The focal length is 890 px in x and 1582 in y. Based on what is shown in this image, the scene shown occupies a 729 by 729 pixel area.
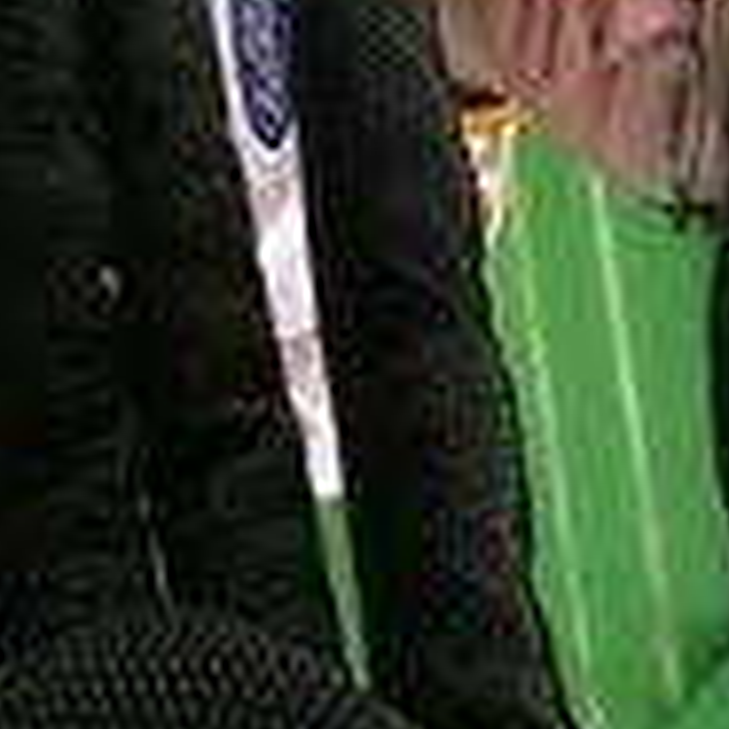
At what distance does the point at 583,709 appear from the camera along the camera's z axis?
1347mm

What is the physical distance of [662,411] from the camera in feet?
4.552

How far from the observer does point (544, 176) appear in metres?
1.347

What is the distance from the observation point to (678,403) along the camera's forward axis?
4.566 feet

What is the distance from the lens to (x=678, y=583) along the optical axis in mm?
1385

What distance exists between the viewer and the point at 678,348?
1.391 meters

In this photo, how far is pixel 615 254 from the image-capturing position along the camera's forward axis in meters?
1.371

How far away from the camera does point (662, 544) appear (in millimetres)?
1383
